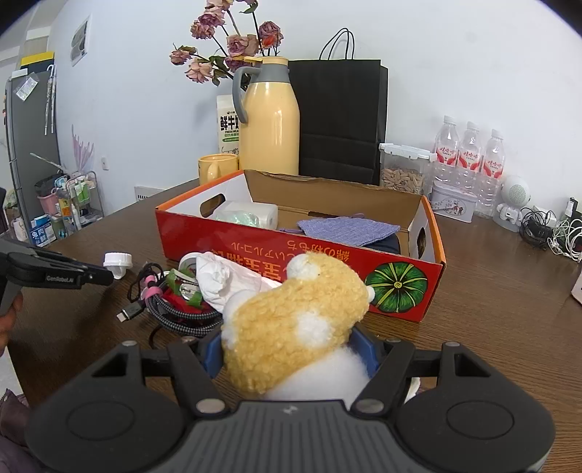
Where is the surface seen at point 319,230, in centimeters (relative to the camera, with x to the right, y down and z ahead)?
(4.0, -4.7, 39.0)

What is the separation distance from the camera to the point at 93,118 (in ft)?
3.984

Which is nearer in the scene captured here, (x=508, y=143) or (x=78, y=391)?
(x=78, y=391)

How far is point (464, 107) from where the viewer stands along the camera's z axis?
483mm

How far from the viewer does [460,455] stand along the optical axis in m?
0.034

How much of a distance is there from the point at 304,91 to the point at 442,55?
37.7cm

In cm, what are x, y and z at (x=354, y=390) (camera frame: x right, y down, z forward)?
(2.4, 4.9, 9.4)

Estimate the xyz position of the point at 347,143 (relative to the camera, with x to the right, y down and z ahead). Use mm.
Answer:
(130, -277, 580)

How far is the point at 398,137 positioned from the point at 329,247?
0.542m

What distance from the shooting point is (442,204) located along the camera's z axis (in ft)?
1.681

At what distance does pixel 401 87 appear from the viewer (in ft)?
1.770

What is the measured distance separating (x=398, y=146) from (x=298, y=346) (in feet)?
1.954

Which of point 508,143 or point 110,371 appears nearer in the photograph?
point 110,371

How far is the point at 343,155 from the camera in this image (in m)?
0.596

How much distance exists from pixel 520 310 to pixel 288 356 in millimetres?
342

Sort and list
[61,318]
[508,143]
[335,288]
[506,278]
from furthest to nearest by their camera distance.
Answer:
[508,143]
[506,278]
[61,318]
[335,288]

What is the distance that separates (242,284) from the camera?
0.246 m

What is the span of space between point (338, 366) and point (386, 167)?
0.549 m

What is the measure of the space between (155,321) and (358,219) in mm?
311

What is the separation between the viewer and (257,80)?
0.477 m

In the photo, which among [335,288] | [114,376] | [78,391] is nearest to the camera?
[78,391]

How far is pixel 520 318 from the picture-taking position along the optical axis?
24.5 cm

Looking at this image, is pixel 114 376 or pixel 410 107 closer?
pixel 114 376
